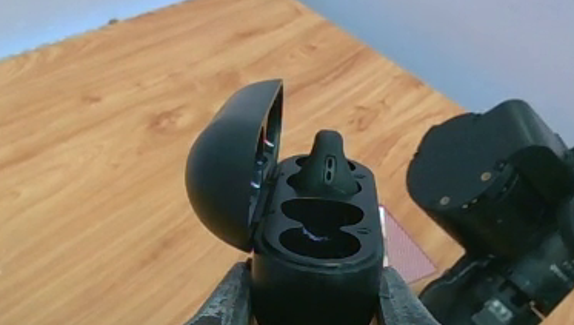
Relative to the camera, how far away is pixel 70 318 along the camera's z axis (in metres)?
0.473

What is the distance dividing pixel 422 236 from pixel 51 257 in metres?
0.345

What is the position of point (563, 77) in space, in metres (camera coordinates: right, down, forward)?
(0.355, -0.108, 0.839)

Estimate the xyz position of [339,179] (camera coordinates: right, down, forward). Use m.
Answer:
(0.011, 0.004, 0.138)

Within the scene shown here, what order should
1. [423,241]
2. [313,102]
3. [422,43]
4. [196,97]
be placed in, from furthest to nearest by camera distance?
[422,43], [313,102], [196,97], [423,241]

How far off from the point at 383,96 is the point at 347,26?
0.197 m

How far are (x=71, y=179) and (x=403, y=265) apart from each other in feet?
0.971

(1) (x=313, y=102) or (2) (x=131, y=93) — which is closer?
(2) (x=131, y=93)

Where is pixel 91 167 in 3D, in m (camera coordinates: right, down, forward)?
(-0.170, 0.005, 0.591)

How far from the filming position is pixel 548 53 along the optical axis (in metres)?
0.838

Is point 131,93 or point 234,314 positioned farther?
point 131,93

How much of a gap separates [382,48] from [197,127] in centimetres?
39.7

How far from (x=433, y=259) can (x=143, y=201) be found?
10.84 inches

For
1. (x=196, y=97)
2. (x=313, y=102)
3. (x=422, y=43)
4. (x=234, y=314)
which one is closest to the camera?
(x=234, y=314)

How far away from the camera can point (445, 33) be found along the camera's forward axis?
0.908m

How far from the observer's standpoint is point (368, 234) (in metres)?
0.123

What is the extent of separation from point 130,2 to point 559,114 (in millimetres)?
558

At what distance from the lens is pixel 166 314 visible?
19.58 inches

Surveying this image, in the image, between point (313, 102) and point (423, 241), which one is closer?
point (423, 241)

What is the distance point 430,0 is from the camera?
90.4cm

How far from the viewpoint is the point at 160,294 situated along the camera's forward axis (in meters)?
0.509

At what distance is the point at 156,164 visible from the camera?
618 millimetres

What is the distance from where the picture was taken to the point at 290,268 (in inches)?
4.38
